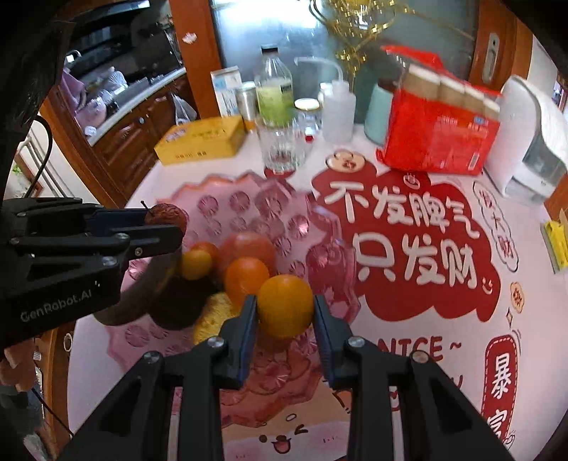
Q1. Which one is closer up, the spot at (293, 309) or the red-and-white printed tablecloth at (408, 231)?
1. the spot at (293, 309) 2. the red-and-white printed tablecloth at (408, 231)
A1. 1. the spot at (293, 309)

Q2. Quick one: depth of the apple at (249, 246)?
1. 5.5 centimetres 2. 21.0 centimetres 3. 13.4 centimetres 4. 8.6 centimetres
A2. 2. 21.0 centimetres

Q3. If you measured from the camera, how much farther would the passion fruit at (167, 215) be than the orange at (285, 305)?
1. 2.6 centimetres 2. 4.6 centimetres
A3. 2. 4.6 centimetres

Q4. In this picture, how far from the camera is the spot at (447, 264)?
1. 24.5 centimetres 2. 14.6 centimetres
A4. 1. 24.5 centimetres

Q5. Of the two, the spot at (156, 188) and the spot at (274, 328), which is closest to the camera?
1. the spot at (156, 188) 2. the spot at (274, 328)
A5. 2. the spot at (274, 328)

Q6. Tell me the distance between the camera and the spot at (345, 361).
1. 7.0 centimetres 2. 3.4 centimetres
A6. 1. 7.0 centimetres

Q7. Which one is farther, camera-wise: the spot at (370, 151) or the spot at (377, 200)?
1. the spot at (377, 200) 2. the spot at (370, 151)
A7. 2. the spot at (370, 151)

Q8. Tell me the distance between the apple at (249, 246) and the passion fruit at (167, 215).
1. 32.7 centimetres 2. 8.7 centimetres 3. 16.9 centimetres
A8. 2. 8.7 centimetres

